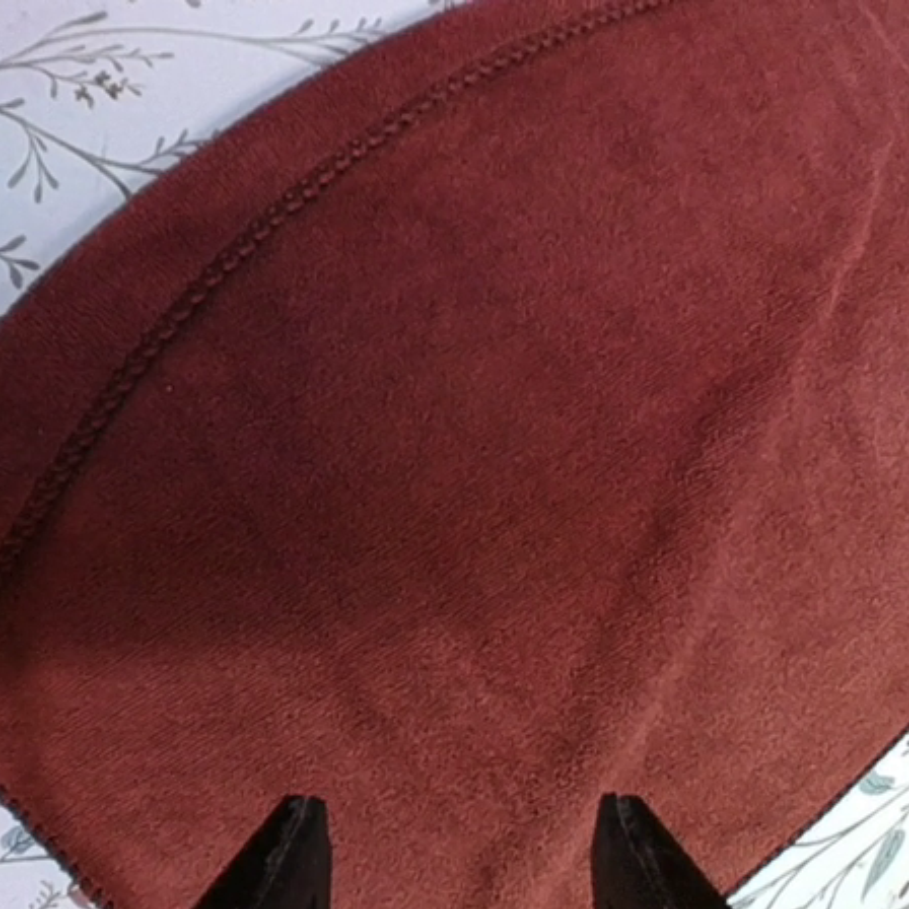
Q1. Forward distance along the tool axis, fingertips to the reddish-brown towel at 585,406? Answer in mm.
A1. 95 millimeters or so.

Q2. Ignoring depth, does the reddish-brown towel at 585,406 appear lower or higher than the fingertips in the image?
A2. The reddish-brown towel at 585,406 is higher in the image.

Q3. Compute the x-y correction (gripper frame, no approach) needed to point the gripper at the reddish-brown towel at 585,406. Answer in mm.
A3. Move the gripper 30 millimeters to the right and 31 millimeters up.

